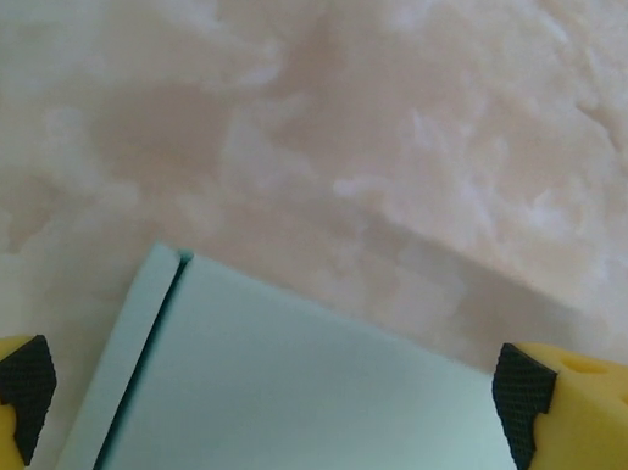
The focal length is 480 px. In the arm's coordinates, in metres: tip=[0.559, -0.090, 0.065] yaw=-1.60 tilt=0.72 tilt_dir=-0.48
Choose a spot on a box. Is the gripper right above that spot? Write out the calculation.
Box: at (292, 393)
Where the gripper would land: (220, 338)
Offset right in the image ≈ 0.020 m
Offset up in the image ≈ -0.015 m
Image right, in the arm's axes = (cos(yaw), sin(yaw)) = (cos(-1.60), sin(-1.60)) = (-0.029, -1.000)
Image up, in the arm's axes = (-sin(yaw), cos(yaw)) = (1.000, -0.029)
Move = offset right × image right + offset up × image up = 0.020 × (-0.029, -1.000) + (-0.015) × (1.000, -0.029) = (-0.016, -0.020) m
New position = tip + move = (0.559, -0.090) + (-0.016, -0.020) = (0.543, -0.110) m
Length of the move = √((-0.016)² + (-0.020)²) = 0.026 m
Lined up (within 0.02 m)? 0.026 ≥ 0.02, so no
